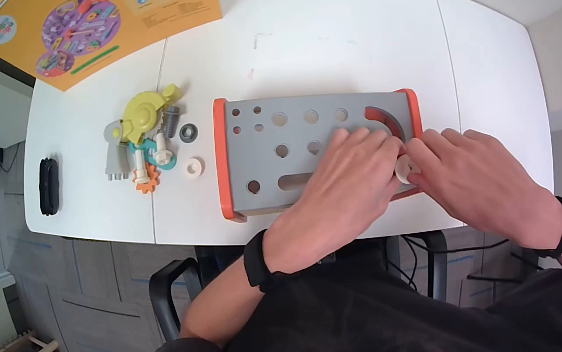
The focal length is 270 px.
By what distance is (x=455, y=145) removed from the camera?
217mm

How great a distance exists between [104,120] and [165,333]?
40.3 cm

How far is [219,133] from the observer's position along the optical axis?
289 mm

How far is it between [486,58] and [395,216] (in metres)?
0.484

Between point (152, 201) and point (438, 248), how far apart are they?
0.545 m

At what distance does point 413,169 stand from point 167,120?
391 millimetres

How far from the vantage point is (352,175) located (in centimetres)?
23.8

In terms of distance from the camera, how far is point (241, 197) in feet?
0.971

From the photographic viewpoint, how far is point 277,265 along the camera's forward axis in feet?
0.787

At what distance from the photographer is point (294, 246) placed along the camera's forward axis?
9.27 inches

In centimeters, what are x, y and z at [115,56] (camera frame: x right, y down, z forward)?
(-34.3, -23.2, 42.6)

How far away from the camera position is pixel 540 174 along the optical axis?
18.75 inches

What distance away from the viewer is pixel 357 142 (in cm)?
26.8

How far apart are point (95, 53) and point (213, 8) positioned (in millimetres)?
249

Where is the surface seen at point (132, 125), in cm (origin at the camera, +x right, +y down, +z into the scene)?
(-26.1, -8.5, 41.1)

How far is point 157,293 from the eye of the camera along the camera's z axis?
42.7cm

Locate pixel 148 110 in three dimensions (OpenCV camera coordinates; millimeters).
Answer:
(-228, -107, 408)
